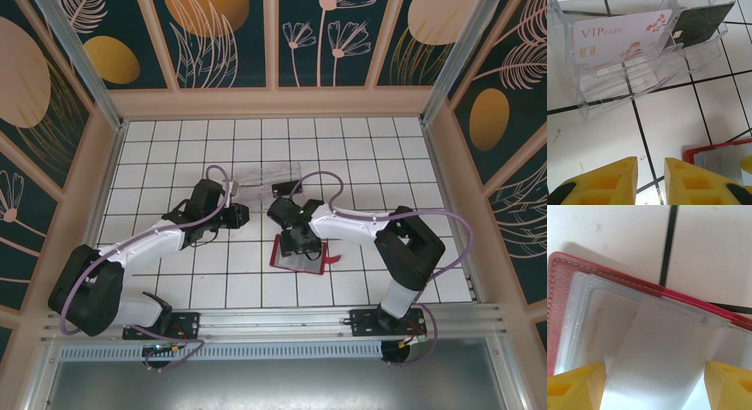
jaw alignment to the open red card holder at (549,312):
left 5.9 centimetres, then up 2.9 centimetres
the open red card holder at (549,312) along-axis offset from the jaw tips:
1.6 centimetres
